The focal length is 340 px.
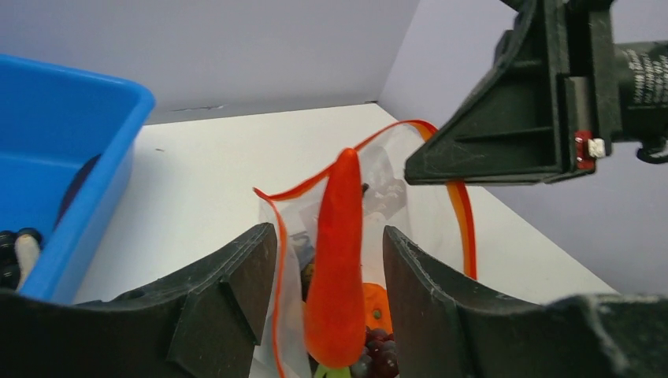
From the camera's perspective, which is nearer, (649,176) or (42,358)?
(42,358)

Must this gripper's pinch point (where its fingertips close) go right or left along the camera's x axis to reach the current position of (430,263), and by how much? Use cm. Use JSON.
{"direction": "right", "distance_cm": 3.1}

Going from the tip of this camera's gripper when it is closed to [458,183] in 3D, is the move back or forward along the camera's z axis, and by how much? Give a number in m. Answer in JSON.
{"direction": "forward", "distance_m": 0.048}

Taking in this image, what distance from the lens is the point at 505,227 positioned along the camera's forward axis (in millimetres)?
657

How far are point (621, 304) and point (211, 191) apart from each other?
1.675 ft

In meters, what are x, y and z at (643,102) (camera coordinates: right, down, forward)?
(0.156, -0.046, 0.173)

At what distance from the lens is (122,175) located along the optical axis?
398mm

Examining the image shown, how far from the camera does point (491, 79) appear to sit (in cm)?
18.8

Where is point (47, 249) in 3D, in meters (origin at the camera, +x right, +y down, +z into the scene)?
(-0.200, 0.039, 0.232)

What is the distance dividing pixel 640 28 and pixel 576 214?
33.2 centimetres

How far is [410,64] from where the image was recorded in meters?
0.870

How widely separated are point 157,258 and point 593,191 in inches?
29.05

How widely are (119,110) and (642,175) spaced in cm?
81.4

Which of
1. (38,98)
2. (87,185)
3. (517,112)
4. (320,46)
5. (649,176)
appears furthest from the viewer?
(320,46)

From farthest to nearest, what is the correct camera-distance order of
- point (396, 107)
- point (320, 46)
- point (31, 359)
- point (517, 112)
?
point (396, 107) > point (320, 46) > point (517, 112) > point (31, 359)

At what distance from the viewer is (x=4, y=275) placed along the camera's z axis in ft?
0.907

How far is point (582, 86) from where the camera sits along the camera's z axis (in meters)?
0.172

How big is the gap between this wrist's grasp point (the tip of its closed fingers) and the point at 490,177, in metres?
0.101

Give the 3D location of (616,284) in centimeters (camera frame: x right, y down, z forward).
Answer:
(52.6, 17.4, 64.0)

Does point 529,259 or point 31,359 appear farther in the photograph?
point 529,259

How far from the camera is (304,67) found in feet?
2.436

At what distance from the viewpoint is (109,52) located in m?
0.507

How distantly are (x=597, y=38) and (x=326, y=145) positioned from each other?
53.9 centimetres

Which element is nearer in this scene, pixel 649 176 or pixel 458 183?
pixel 458 183

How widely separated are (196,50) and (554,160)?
586 millimetres

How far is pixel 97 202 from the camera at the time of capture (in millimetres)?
276

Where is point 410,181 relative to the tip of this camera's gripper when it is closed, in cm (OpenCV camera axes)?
(4.6, -2.3, 5.0)
